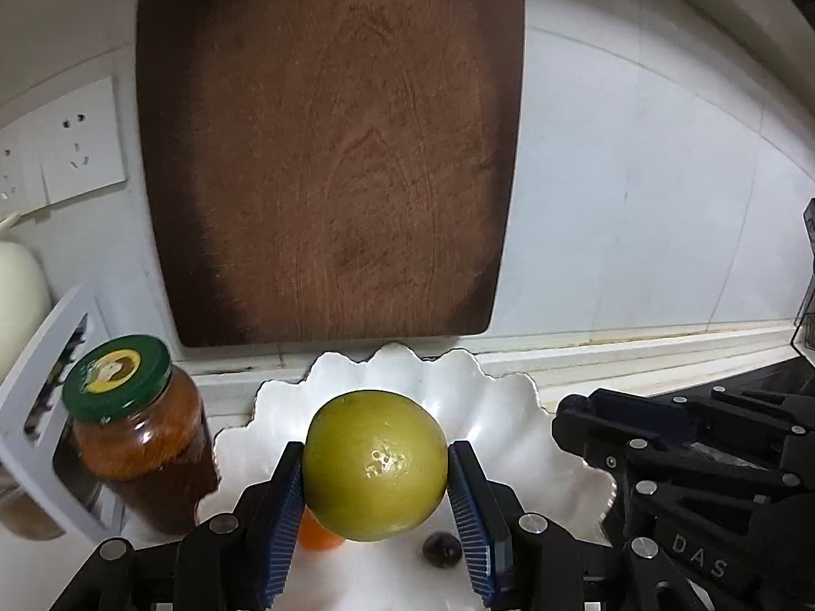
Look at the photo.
1. Compared with the white scalloped bowl at (358, 610), is the green fruit at (376, 451) down or up in the picture?
(a) down (b) up
b
2. Is the 2.2 cm finger gap wide enough to fit the green fruit at (376, 451)?
(a) Yes (b) No
b
3. The white scalloped bowl at (358, 610) stays put; to reach it, must the green fruit at (376, 451) move farther from the camera or closer to it?
(a) closer (b) farther
b
